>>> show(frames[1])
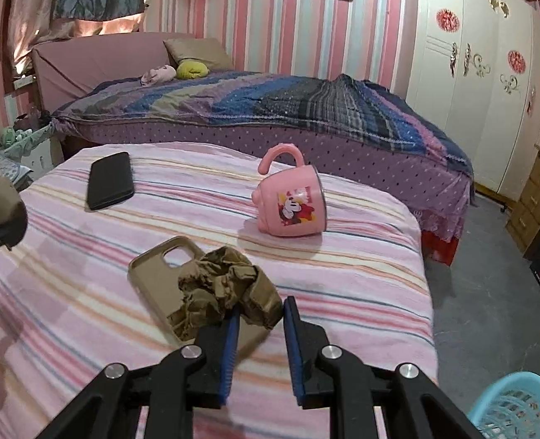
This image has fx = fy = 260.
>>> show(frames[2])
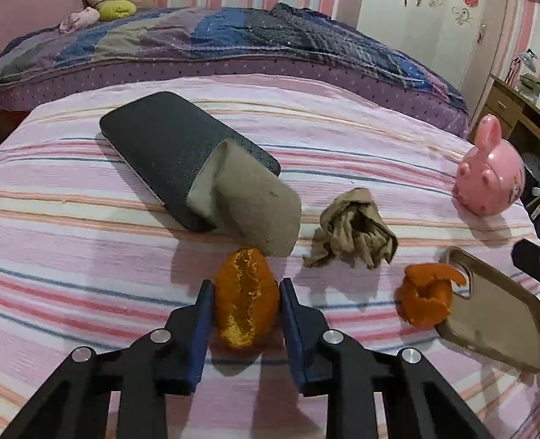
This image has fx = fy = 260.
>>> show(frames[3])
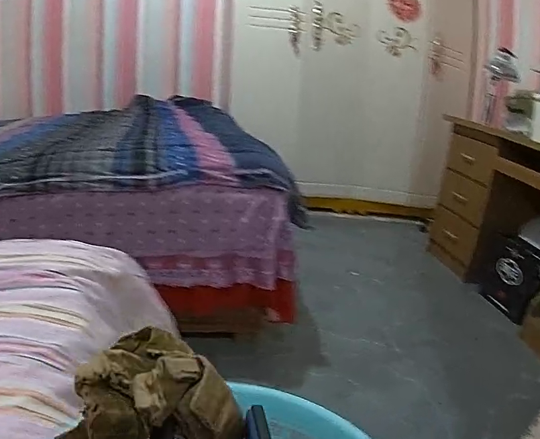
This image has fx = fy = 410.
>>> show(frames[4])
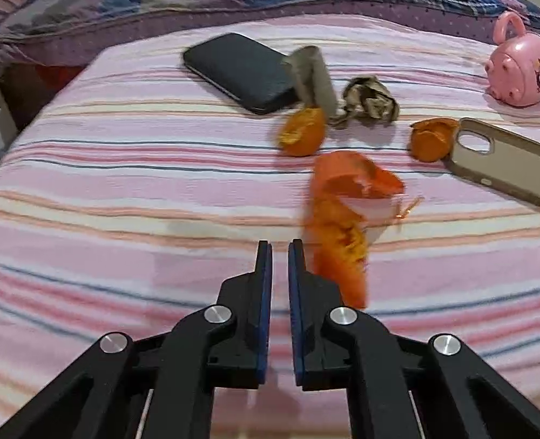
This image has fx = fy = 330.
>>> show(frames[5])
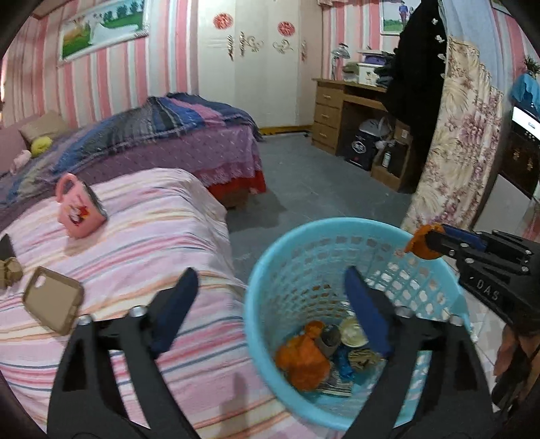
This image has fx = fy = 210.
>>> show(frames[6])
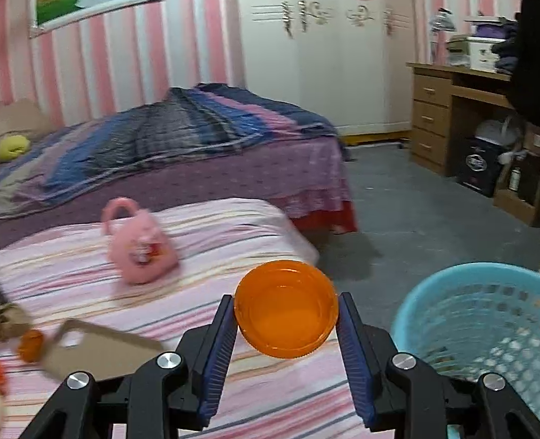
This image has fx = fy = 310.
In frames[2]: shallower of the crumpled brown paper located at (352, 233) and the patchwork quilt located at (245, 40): crumpled brown paper
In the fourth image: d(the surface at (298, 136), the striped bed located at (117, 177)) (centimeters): 13.8
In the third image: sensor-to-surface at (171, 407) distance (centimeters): 9.4
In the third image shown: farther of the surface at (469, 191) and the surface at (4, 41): surface at (4, 41)
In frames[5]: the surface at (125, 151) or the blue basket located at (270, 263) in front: blue basket located at (270, 263)
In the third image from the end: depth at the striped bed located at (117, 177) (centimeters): 23.1
